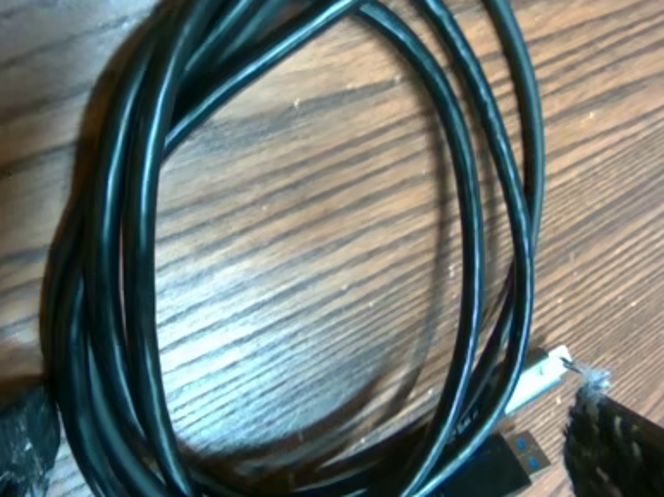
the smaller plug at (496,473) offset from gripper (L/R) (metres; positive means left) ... -0.05
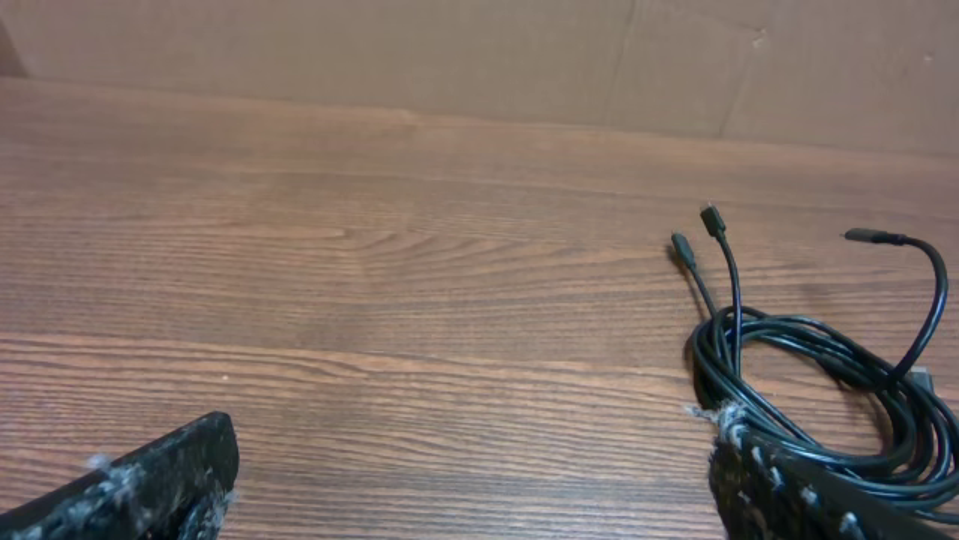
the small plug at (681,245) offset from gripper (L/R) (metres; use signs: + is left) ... -0.15
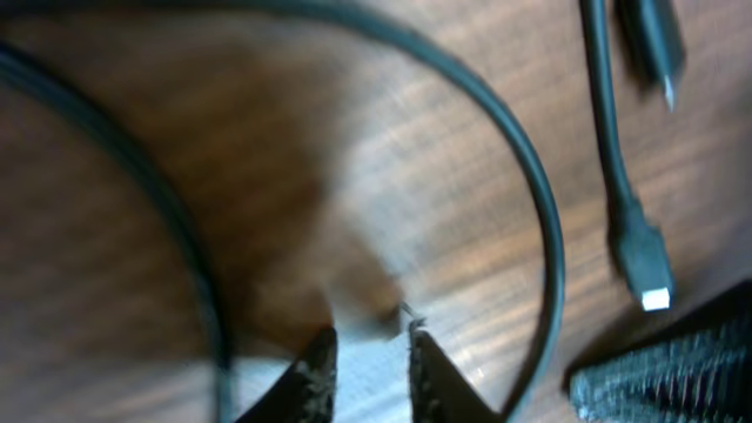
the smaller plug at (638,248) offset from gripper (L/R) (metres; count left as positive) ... -0.08
